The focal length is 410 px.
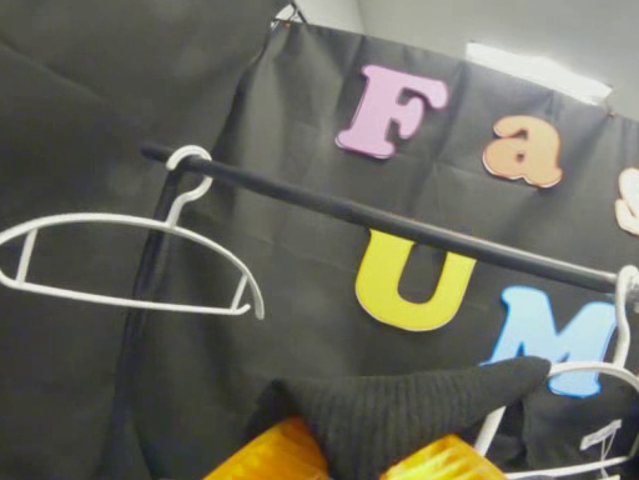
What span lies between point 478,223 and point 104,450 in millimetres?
1334

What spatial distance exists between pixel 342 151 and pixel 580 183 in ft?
2.37

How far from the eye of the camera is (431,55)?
115.1 cm

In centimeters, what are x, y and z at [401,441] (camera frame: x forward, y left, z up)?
(9.5, -2.1, -6.4)

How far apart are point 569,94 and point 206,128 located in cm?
117.3

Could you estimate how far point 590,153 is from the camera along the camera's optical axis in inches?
37.78

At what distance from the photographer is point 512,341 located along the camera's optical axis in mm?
914

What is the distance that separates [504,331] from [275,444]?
979 millimetres

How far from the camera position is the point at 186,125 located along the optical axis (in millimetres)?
1062

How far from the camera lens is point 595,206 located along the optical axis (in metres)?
0.93

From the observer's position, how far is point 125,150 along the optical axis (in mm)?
893

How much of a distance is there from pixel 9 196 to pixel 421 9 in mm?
2925

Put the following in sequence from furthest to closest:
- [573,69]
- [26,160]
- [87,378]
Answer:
1. [573,69]
2. [87,378]
3. [26,160]

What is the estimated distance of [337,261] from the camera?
1.05 m

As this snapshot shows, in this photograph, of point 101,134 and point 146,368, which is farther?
point 146,368

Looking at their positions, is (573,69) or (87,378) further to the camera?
(573,69)

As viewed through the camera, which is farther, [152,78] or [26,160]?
[152,78]

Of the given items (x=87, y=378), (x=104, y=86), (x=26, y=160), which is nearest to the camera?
(x=26, y=160)

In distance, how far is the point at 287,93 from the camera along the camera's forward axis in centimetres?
118.7

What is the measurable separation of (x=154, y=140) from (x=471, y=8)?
2.46 meters

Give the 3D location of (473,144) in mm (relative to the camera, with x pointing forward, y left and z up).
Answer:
(1068, -450, 310)

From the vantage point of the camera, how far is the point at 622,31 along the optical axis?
5.496ft

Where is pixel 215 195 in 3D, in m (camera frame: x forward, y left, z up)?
(1.091, 0.296, 0.136)
